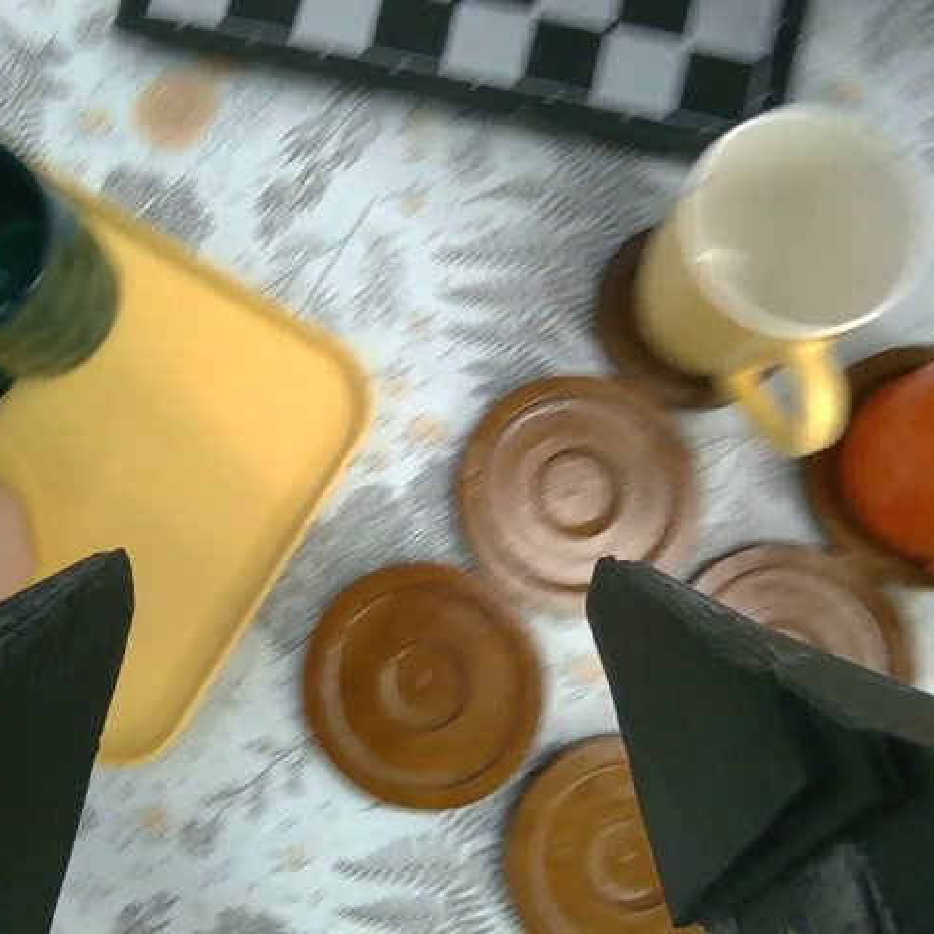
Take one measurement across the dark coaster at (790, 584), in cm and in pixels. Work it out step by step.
Actual size ≈ 8.4 cm
Opposite edges: (725, 556), (904, 637)
Size in pixels = √((904 - 725)² + (637 - 556)²) = 196 px
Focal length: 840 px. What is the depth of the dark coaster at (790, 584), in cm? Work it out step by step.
Depth = focal length × actual size / size in pixels = 840 × 8.4 / 196 = 36.0 cm
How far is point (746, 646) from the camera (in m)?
0.099
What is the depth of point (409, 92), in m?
0.388
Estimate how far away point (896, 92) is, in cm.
39.5
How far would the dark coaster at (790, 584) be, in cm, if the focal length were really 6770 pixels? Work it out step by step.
Depth = focal length × actual size / size in pixels = 6770 × 8.4 / 196 = 290.1 cm
